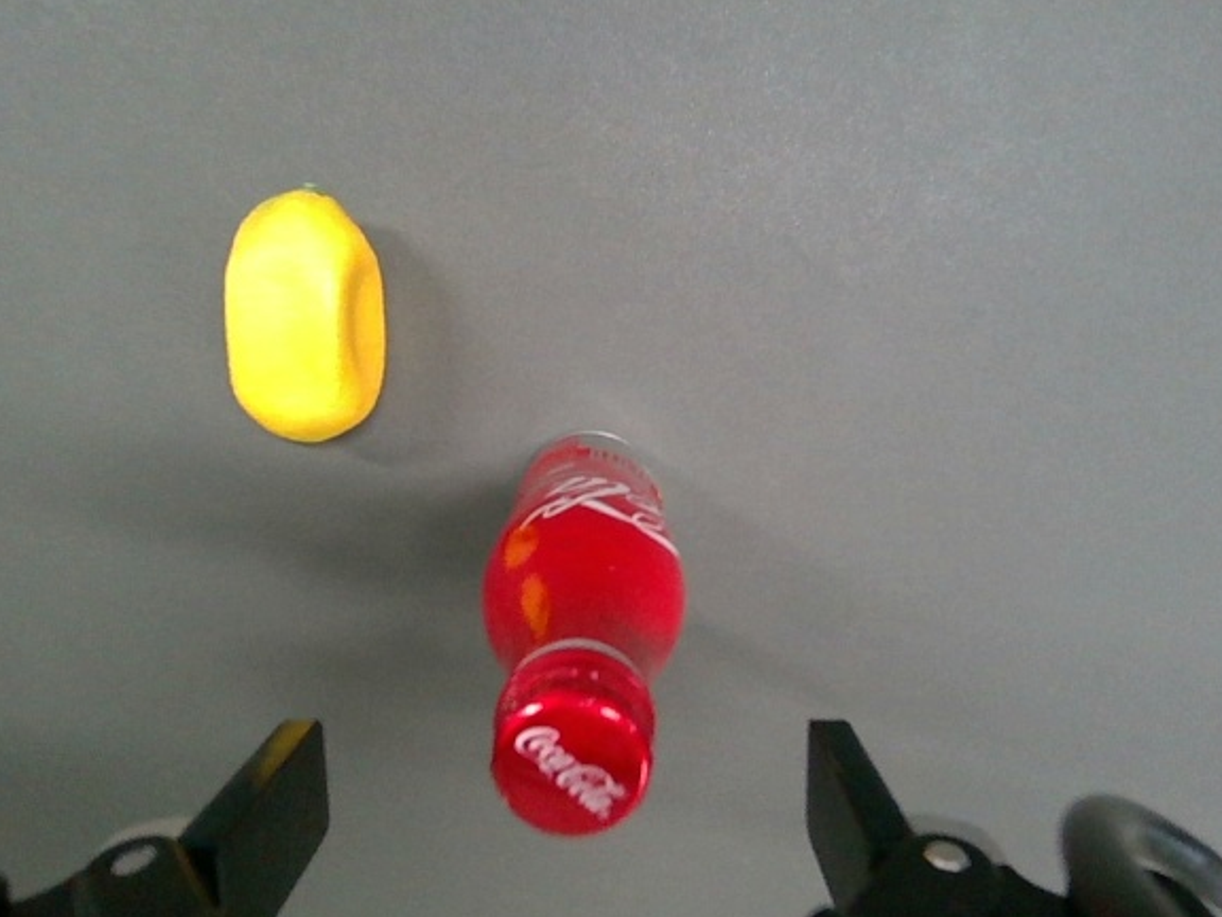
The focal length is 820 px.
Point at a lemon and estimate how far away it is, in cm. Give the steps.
Pixel: (304, 274)
Edges: (305, 189), (305, 440)
Size in the image = 440 - 189 = 251 px
Physical size ≈ 7.8 cm
Distance = focal length * physical size / size in the image = 820 * 7.8 / 251 = 25.5 cm
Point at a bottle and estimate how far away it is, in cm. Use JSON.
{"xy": [582, 572], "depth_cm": 17.0}
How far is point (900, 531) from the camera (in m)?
0.315
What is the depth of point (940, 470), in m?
0.311
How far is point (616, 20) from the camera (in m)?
0.276
